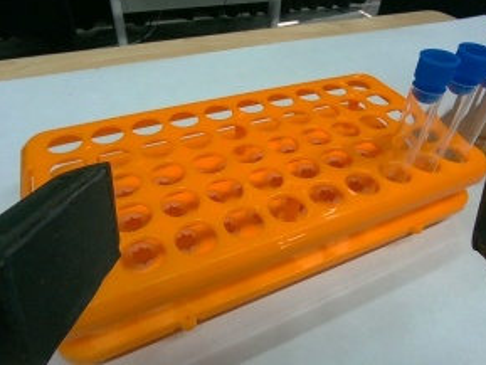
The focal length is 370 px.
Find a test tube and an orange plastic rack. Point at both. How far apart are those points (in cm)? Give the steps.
Test tube: pixel (438, 64), depth ≈ 15.0 cm
Orange plastic rack: pixel (259, 201), depth ≈ 17.6 cm
Difference across the image ≈ 9.4 cm
Depth difference = 17.6 − 15.0 = 2.6 cm
Total distance = √(difference across the image² + depth difference²) = √(9.4² + 2.6²) = 9.8 cm
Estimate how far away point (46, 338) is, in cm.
6.2
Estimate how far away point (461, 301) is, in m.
0.195
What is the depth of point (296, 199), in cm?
17.9
